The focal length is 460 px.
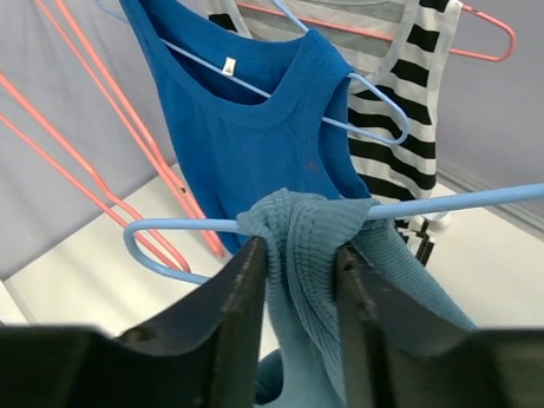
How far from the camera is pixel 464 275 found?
1.972ft

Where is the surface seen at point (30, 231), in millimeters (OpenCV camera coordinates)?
(-340, 39, 675)

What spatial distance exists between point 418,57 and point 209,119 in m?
0.23

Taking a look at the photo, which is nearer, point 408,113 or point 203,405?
point 203,405

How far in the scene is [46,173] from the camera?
64.6 centimetres

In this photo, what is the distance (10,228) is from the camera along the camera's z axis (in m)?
0.65

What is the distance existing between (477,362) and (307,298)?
110 millimetres

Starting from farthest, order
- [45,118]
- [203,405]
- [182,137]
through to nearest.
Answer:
[45,118] → [182,137] → [203,405]

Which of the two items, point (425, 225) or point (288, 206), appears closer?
point (288, 206)

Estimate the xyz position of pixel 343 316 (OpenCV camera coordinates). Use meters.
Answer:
(0.018, 0.028, 0.115)

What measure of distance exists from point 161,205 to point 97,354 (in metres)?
0.72

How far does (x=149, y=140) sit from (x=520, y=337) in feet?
2.37

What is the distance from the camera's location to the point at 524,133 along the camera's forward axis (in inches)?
24.85

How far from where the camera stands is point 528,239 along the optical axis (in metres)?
0.62

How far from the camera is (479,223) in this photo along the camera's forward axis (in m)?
0.65

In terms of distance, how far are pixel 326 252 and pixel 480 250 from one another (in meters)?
0.56

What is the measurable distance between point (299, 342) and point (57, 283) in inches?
23.66

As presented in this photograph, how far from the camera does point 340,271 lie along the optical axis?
118 mm

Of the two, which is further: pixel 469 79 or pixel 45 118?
pixel 469 79

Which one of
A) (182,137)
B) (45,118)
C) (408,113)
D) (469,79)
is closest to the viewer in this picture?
(408,113)

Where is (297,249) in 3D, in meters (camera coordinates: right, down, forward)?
(0.008, 0.014, 0.141)

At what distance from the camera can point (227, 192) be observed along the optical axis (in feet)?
1.89

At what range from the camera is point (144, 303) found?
632 mm
